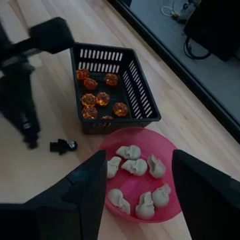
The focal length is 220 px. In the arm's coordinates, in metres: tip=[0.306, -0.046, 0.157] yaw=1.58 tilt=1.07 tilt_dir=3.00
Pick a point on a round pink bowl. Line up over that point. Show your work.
Round pink bowl: pixel (170, 207)
Where the gripper would land: (87, 233)
Gap right in the image ≈ 0.094 m
Gap up in the image ≈ 0.030 m
Image right, in the arm's axes = (cos(yaw), sin(yaw)) = (cos(1.58), sin(1.58)) = (-0.009, 1.000)
Image up, in the arm's axes = (-sin(yaw), cos(yaw)) = (-1.000, -0.009)
Move = gap right × image right + gap up × image up = 0.094 × (-0.009, 1.000) + 0.030 × (-1.000, -0.009) = (-0.031, 0.094) m
Target = tip + move = (0.306, -0.046) + (-0.031, 0.094) = (0.275, 0.048) m
Length of the move = √((-0.031)² + 0.094²) = 0.099 m
Lined up before the move (within 0.02 m)? 0.099 ≥ 0.02, so no
